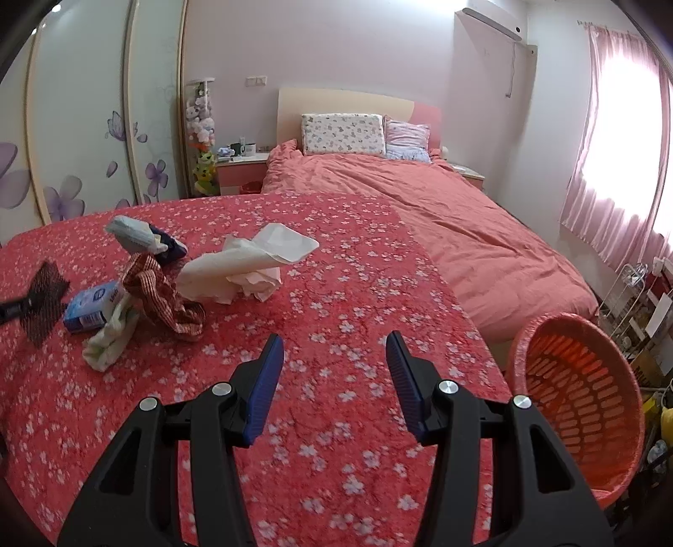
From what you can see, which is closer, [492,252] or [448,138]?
[492,252]

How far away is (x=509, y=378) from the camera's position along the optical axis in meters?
0.194

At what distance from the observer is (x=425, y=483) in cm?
11.4

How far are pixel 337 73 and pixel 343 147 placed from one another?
2.356 ft

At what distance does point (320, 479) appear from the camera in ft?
0.382

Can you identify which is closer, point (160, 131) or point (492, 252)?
point (492, 252)

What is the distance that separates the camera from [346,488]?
0.113 meters

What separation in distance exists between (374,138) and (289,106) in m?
0.725

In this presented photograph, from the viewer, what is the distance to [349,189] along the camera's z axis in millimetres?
1218

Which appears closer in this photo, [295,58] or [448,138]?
[295,58]

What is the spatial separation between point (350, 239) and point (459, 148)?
8.368 feet

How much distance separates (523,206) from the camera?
221.1 centimetres

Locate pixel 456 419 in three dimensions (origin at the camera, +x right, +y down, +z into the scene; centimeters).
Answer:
(3.3, 4.0, 5.9)

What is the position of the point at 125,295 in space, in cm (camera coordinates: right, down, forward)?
(-15.8, 1.6, 14.7)

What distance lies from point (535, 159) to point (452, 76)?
3.948ft

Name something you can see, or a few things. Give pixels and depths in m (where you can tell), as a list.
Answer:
- orange slatted basket [581, 400]
- black mesh sheet [46, 295]
- bedside table [240, 168]: 1.723 m

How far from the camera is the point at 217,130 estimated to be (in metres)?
1.781

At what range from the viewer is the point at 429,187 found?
4.658 feet
